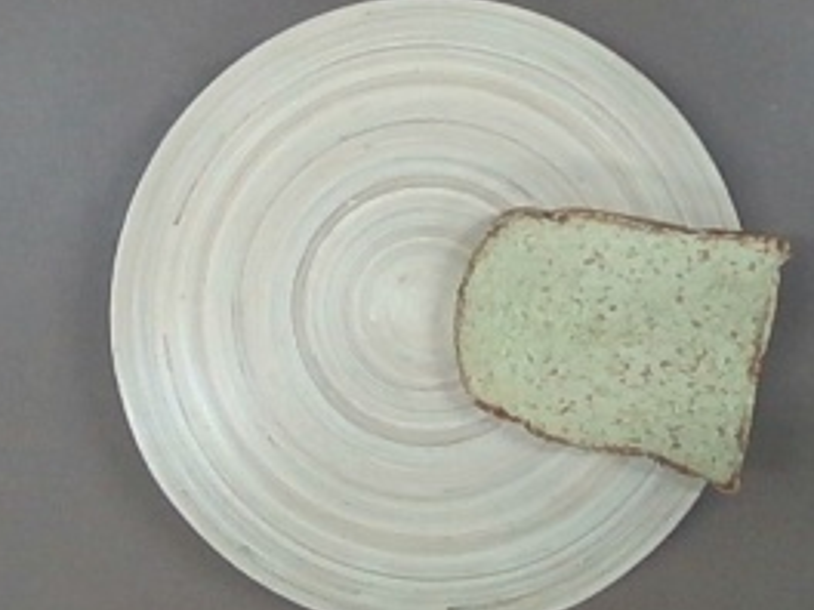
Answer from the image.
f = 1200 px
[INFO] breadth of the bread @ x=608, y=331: 14 cm
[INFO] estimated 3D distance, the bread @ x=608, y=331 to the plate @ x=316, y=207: 15 cm
